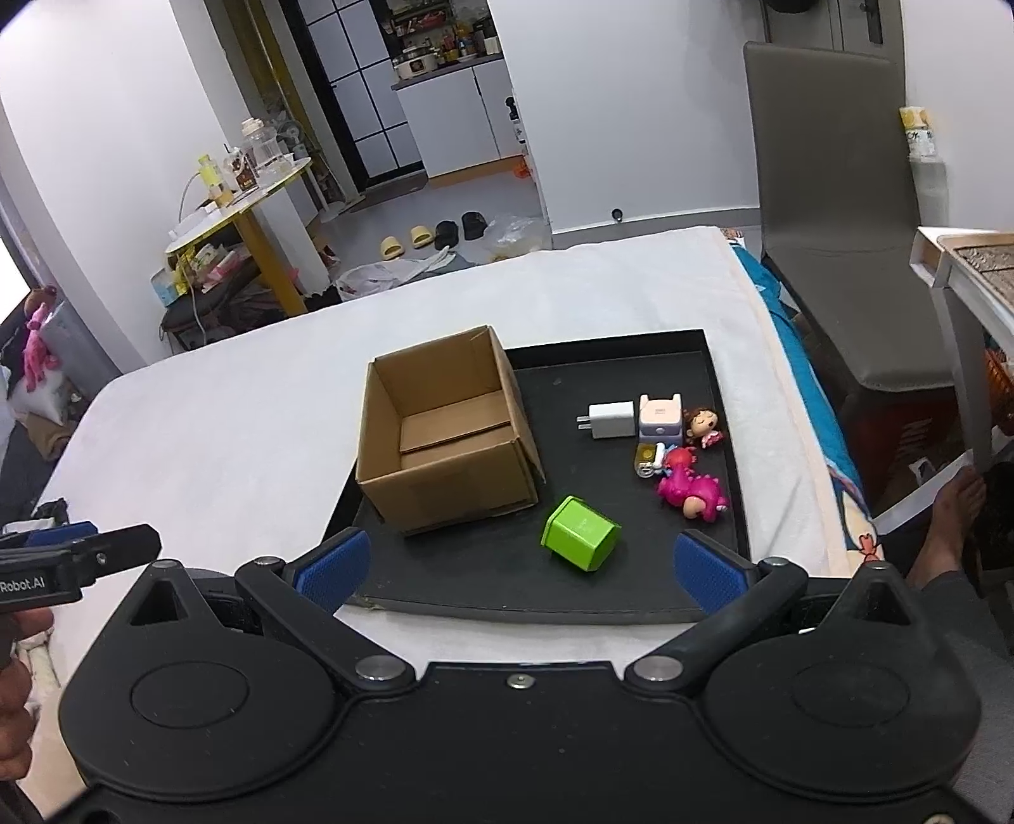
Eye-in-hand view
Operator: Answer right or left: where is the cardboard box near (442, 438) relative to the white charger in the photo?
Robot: left
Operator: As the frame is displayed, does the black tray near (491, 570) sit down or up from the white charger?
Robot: down
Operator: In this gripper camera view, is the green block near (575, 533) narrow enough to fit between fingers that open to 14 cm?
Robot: Yep
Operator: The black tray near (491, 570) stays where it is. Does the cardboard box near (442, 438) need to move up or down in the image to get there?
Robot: down
